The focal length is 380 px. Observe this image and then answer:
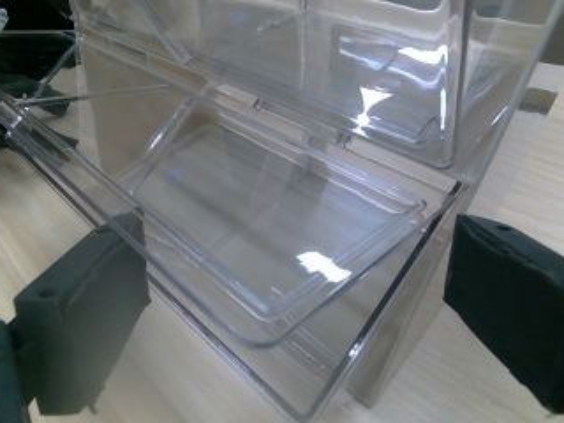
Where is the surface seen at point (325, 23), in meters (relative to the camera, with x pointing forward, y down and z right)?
(0.230, -0.112, 0.026)

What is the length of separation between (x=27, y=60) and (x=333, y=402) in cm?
42.2

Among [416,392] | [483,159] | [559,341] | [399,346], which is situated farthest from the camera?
[416,392]

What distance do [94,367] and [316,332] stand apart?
0.167 m

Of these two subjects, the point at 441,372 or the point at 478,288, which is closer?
the point at 478,288

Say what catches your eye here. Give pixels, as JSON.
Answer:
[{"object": "clear plastic bin", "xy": [279, 219]}]

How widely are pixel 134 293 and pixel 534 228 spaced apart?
27.7cm

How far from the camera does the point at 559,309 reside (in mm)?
69

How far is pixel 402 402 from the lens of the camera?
0.642ft

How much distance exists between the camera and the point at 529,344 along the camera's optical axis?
0.249 ft

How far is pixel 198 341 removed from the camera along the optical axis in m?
0.224

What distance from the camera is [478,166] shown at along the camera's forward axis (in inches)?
4.80

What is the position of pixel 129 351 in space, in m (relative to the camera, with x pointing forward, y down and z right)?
(0.221, 0.083, -0.090)

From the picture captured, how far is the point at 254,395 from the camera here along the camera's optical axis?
20.1cm

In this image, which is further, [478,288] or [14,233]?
[14,233]

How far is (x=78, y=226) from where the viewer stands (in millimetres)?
297

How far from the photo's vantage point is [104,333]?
75mm

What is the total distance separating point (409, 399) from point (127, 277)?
17.1 centimetres
